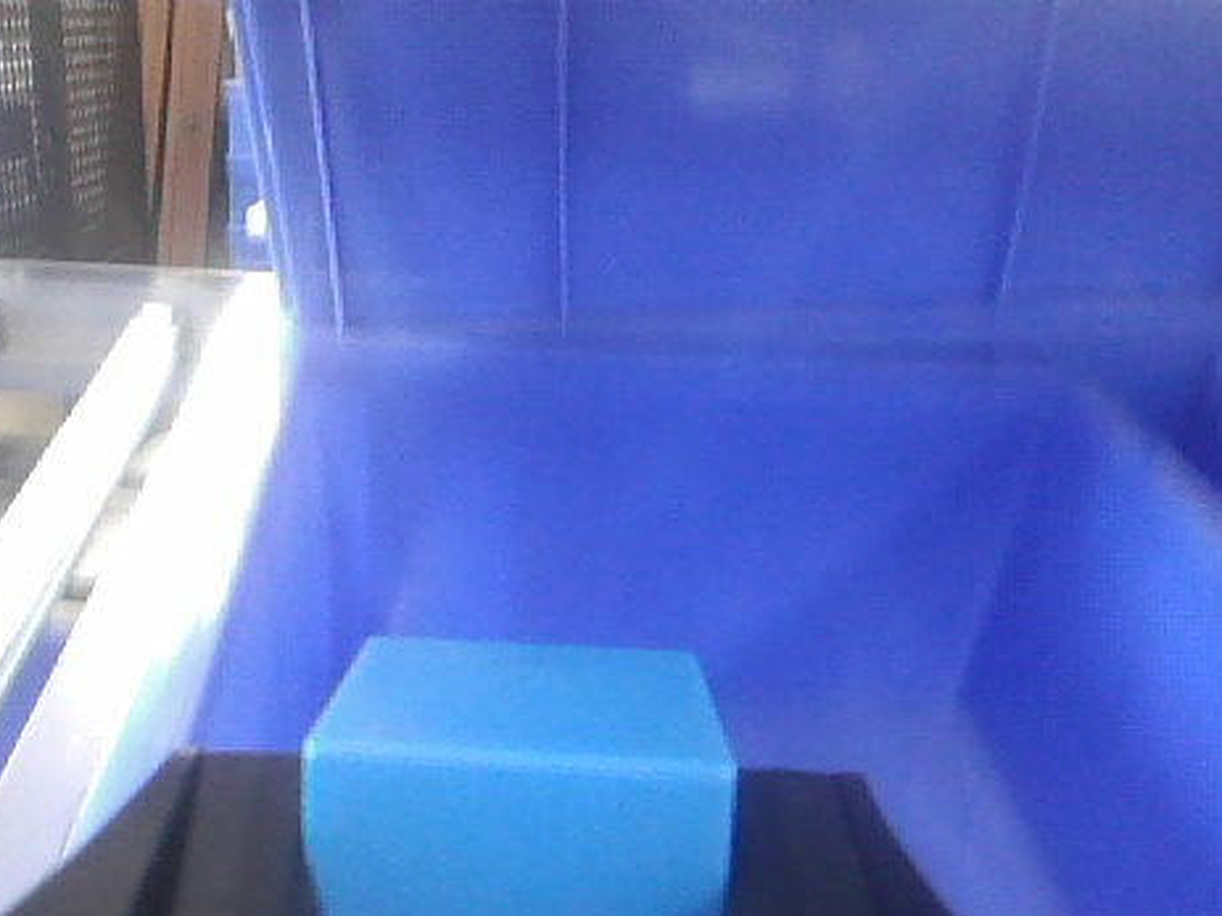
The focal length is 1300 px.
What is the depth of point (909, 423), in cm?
56.6
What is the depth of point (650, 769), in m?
0.102
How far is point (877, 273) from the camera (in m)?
0.566
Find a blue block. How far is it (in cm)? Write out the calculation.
Location: (518, 806)
Endpoints: (318, 880), (721, 902)
Span in pixels = √((721 − 318)² + (902 − 880)²) = 404 px
Physical span ≈ 3.2 cm
Distance = focal length × physical span ÷ span in pixels = 1300 × 3.2 ÷ 404 = 10.3 cm
